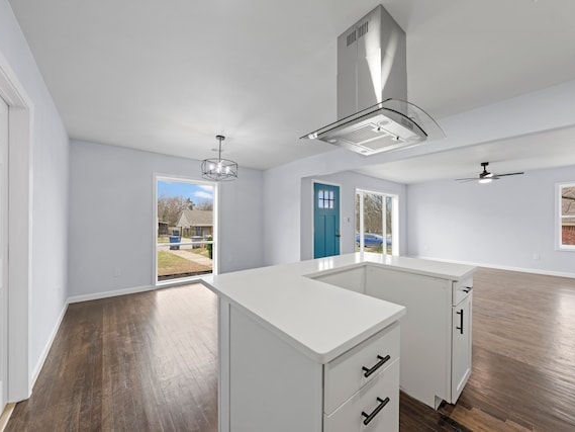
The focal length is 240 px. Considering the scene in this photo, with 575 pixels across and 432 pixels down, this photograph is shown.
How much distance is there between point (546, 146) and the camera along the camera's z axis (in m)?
3.95

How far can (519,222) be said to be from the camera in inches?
240

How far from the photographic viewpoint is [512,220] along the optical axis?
6186mm

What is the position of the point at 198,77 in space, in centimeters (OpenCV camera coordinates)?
(-77, -119, 208)

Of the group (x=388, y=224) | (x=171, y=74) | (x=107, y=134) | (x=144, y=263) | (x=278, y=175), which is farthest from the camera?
(x=388, y=224)

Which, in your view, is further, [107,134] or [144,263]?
[144,263]

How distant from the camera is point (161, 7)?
1.39 m

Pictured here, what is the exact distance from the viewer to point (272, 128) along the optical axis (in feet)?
10.8

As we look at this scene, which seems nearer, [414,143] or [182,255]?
[414,143]

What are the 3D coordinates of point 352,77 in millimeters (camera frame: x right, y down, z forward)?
(407, -879, 1572)

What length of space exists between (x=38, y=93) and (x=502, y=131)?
429cm

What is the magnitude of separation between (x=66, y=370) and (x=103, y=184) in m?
2.81

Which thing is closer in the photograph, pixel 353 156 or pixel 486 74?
pixel 486 74

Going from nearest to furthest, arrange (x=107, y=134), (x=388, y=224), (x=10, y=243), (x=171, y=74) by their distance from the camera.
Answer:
(x=10, y=243)
(x=171, y=74)
(x=107, y=134)
(x=388, y=224)

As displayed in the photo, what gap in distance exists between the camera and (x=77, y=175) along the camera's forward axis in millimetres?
3617

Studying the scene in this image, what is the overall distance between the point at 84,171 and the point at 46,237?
1.89 meters

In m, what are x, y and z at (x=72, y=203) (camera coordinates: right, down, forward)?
(-3.24, -0.18, 3.56)

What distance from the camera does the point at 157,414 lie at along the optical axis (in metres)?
1.59

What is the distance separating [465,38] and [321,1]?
1.03 meters

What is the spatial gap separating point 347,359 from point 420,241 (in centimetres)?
803

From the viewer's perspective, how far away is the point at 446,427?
157 centimetres

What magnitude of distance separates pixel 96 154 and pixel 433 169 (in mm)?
6591

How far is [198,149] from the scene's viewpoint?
4.12m
